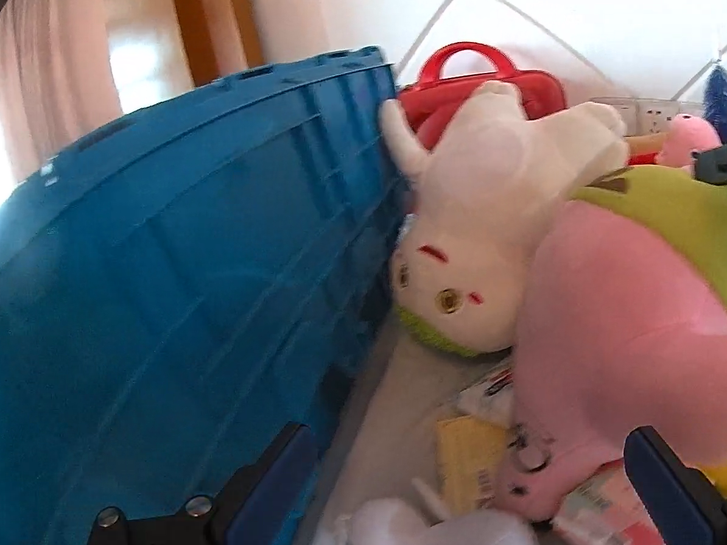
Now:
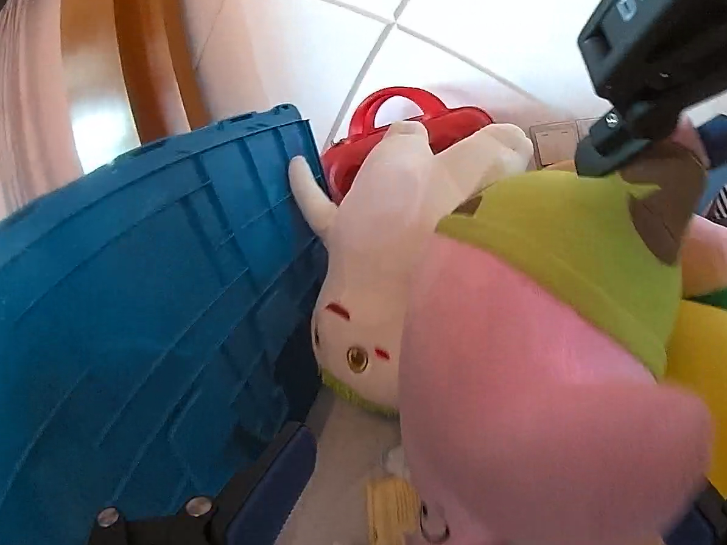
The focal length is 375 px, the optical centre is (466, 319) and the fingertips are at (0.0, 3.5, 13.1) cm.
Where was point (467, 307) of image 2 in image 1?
[623, 269]
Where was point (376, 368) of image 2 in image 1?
[467, 311]
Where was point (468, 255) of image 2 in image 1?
[626, 227]
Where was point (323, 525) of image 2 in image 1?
[399, 459]
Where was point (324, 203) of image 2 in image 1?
[415, 149]
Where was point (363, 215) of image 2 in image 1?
[465, 166]
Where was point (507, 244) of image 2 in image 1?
[659, 223]
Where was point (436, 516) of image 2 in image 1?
[534, 448]
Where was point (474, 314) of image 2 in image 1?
[629, 276]
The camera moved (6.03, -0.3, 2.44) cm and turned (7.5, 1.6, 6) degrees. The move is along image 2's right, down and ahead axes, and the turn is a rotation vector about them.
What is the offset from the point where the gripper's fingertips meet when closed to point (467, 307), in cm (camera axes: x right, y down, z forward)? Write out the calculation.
Same point in image 1: (623, 269)
Lens distortion: too large to triangulate
Depth by eye ≈ 11.6 cm
Right of the camera = (x − centre x) × depth ÷ focal length = (467 − 466) × 11.6 ÷ 375 = 0.0 cm
Down from the camera = (y − centre y) × depth ÷ focal length = (307 − 319) × 11.6 ÷ 375 = -0.4 cm
From the fingertips = (right, down, depth) − fingertips = (0.0, -0.4, 11.6) − (0.0, 3.5, 13.1) = (0.0, -3.9, -1.5) cm
Would closing now pinch that exact spot? no
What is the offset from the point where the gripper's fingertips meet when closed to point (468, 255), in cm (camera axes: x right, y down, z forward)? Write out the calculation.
Same point in image 1: (626, 227)
Lens distortion: too large to triangulate
Depth by eye ≈ 12.2 cm
Right of the camera = (x − centre x) × depth ÷ focal length = (468 − 466) × 12.2 ÷ 375 = 0.1 cm
Down from the camera = (y − centre y) × depth ÷ focal length = (255 − 319) × 12.2 ÷ 375 = -2.1 cm
From the fingertips = (right, down, depth) − fingertips = (0.1, -2.1, 12.2) − (0.0, 3.5, 13.1) = (0.1, -5.6, -0.9) cm
Would closing now pinch that exact spot? no
